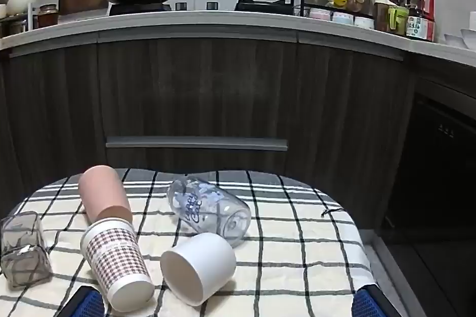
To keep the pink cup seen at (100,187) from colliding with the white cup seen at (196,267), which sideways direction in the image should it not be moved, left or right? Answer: Right
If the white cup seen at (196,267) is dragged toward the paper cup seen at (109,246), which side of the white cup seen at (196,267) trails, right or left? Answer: Right
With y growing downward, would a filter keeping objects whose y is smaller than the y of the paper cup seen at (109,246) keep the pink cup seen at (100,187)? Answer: Yes
